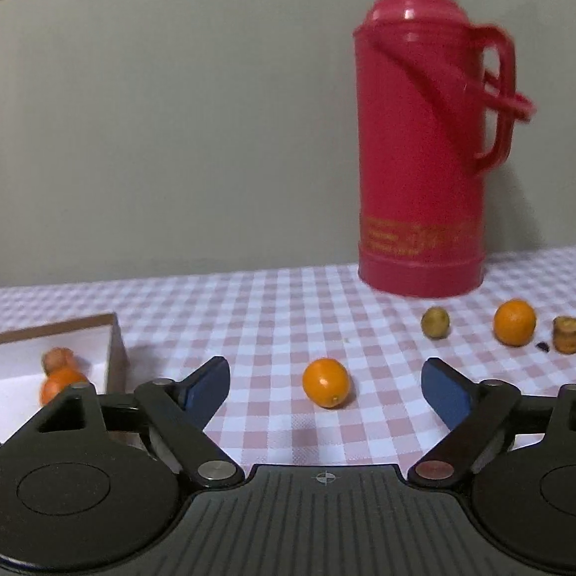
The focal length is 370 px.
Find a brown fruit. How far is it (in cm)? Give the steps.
Position in the image: (435, 324)
Endpoints: (435, 306), (435, 339)
Size in the image = 339 - 306 = 33 px
Real size ≈ 2.8 cm
Distance from the camera = focal length * real size / size in the image = 370 * 2.8 / 33 = 31.4 cm
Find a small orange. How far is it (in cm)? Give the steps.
Position in the image: (327, 382)
Endpoints: (308, 364), (344, 400)
Size in the image = sqrt((344 - 308)^2 + (400 - 364)^2) = 51 px
Real size ≈ 3.3 cm
Distance from the camera = focal length * real size / size in the image = 370 * 3.3 / 51 = 23.9 cm
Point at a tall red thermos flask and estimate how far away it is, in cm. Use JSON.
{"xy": [426, 93], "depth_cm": 30.9}
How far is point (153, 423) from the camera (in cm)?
7.7
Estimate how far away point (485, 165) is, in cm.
33.5
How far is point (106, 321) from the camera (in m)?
0.266
